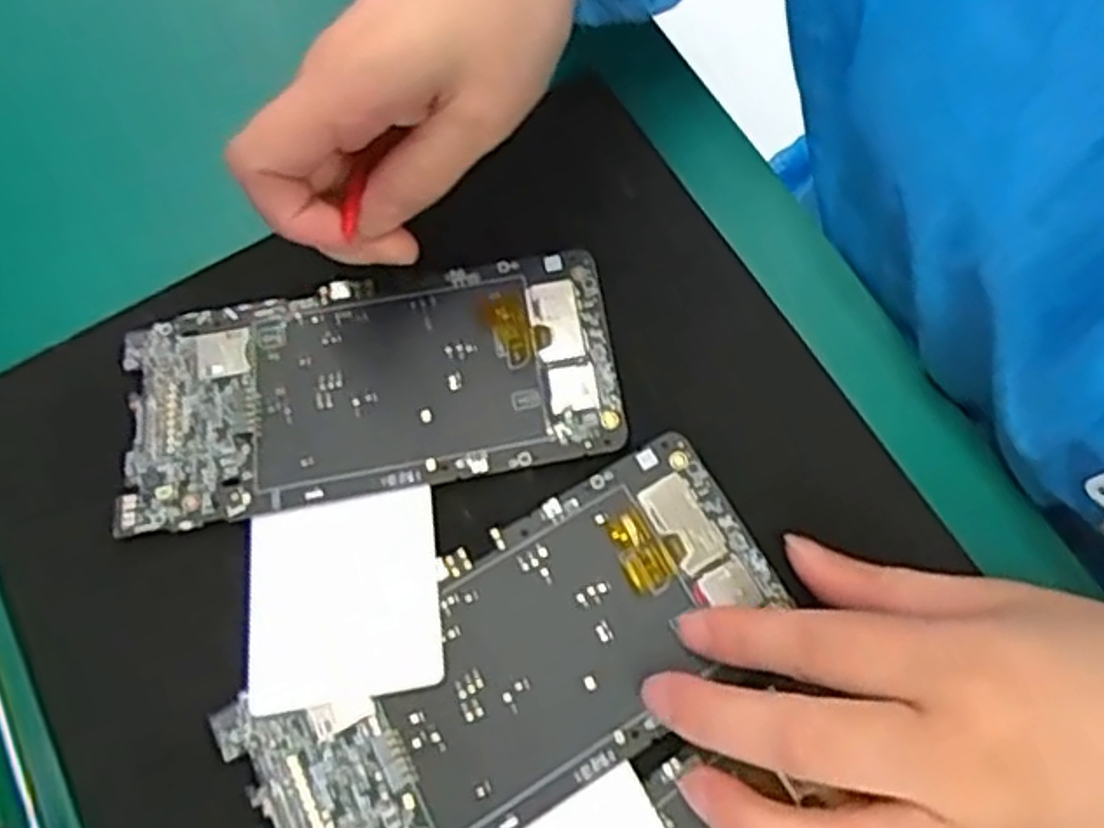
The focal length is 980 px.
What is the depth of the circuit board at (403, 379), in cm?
31.5
